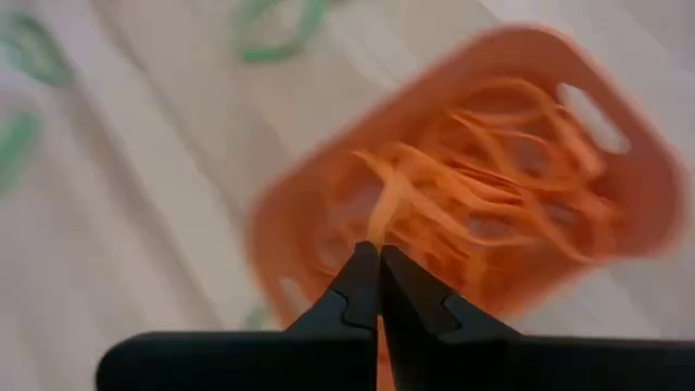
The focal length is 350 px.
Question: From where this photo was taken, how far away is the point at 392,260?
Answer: Maybe 9.1 cm.

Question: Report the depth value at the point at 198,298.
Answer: The depth is 21.9 cm.

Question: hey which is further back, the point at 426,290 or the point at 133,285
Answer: It's the point at 133,285.

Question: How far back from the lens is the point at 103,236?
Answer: 24.0 cm from the camera.

